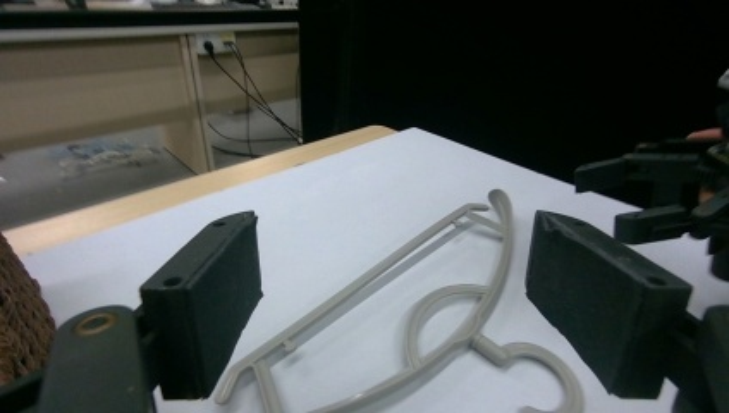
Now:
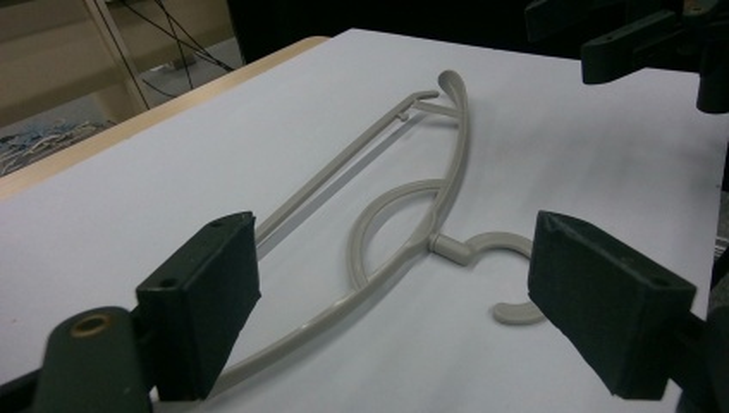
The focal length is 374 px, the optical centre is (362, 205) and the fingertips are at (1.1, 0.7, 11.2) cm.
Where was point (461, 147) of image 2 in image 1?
[504, 259]
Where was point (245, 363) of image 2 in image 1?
out of view
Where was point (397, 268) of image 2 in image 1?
[444, 356]
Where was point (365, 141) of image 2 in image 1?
[425, 240]
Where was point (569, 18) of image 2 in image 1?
[610, 185]
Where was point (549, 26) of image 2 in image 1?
[592, 185]
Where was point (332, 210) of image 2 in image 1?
[391, 294]
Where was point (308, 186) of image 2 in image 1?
[374, 269]
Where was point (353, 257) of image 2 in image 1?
[409, 337]
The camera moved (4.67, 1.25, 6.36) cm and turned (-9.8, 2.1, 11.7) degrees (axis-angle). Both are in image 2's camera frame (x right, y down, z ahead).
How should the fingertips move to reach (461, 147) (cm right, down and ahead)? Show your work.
Match in image 1: (504, 259)
Lens distortion: small
Corrected for the turn = (504, 259) rotated by (9.8, -2.1, -11.7) degrees = (490, 167)
Shift in x = 490 - 461 = 29 px
Pixels from centre = 490 - 362 = 128 px
Depth = (focal length × move right - pixels from centre × move ahead) / shift = (374 × 4.67 - 128 × 6.36) / 29 = (1746.58 - 814.08) / 29 = 932.5 / 29 = 32.2 cm
Right of the camera = (x - centre x) × depth / focal length = (461 - 362) × 32.2 / 374 = 8.5 cm
Down from the camera = (y - centre y) × depth / focal length = (147 - 205) × 32.2 / 374 = -5.0 cm
Offset = (right, down, depth) - fingertips = (8.5, -5.0, 32.2) - (1.1, 0.7, 11.2) = (7.4, -5.7, 21.0) cm
Is that point where the fingertips would close? no
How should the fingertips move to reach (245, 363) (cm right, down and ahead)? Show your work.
Match in image 1: out of view, so can't triangulate
Depth ≈ 19.1 cm
Right of the camera ≈ -6.1 cm
Down from the camera ≈ 8.2 cm
Offset = (right, down, depth) - fingertips = (-6.1, 8.2, 19.1) - (1.1, 0.7, 11.2) = (-7.2, 7.5, 7.9) cm
Is that point where the fingertips would close? no
